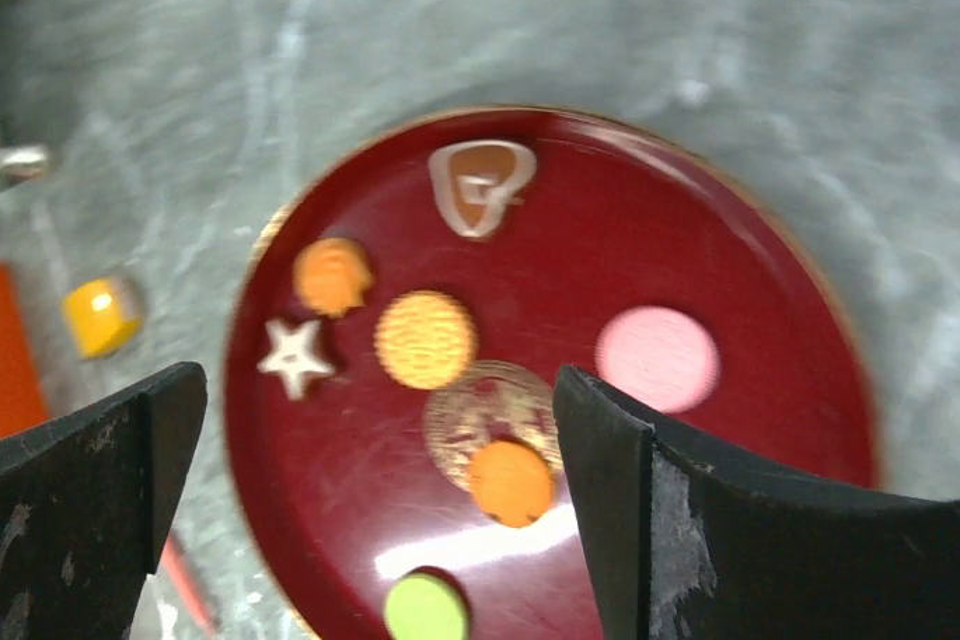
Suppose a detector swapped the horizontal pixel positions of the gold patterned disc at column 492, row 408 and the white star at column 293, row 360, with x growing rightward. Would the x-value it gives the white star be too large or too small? Too large
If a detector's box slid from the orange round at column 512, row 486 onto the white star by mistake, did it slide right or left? Left
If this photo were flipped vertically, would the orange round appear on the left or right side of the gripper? Right
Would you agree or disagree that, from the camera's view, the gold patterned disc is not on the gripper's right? Disagree
